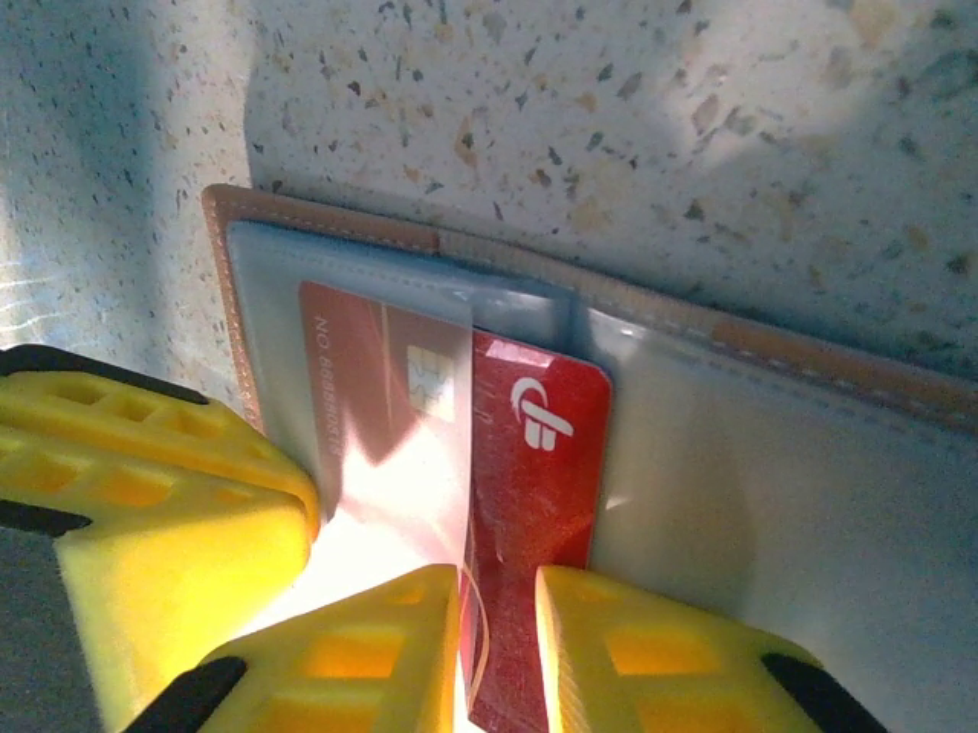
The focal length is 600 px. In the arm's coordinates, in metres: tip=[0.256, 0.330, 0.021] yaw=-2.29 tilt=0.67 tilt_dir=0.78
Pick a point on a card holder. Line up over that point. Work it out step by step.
Card holder: pixel (229, 290)
Where the gripper would land: (505, 589)
Offset right in the picture ≈ -0.067 m
Offset up in the picture ≈ 0.037 m
Picture right, in the arm's axes = (cos(yaw), sin(yaw)) = (cos(-2.29), sin(-2.29)) = (-0.659, -0.752)
Picture up, in the arm's axes = (-sin(yaw), cos(yaw)) = (0.752, -0.659)
Move = offset right × picture right + offset up × picture up = -0.067 × (-0.659, -0.752) + 0.037 × (0.752, -0.659) = (0.072, 0.026) m
New position = tip + move = (0.256, 0.330) + (0.072, 0.026) = (0.328, 0.356) m
Distance to move = √(0.072² + 0.026²) = 0.077 m
Lined up already (within 0.02 m)? 0.077 ≥ 0.02, so no
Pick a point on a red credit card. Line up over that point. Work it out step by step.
Red credit card: pixel (538, 443)
Where the gripper would land: (505, 589)
Offset right in the picture ≈ 0.005 m
Offset up in the picture ≈ 0.027 m
Picture right, in the arm's axes = (cos(yaw), sin(yaw)) = (cos(-2.29), sin(-2.29)) = (-0.659, -0.752)
Picture up, in the arm's axes = (-sin(yaw), cos(yaw)) = (0.752, -0.659)
Move = offset right × picture right + offset up × picture up = 0.005 × (-0.659, -0.752) + 0.027 × (0.752, -0.659) = (0.017, -0.022) m
New position = tip + move = (0.256, 0.330) + (0.017, -0.022) = (0.273, 0.308) m
Distance to move = √(0.017² + (-0.022)²) = 0.028 m
Lined up already (within 0.02 m)? 0.028 ≥ 0.02, so no
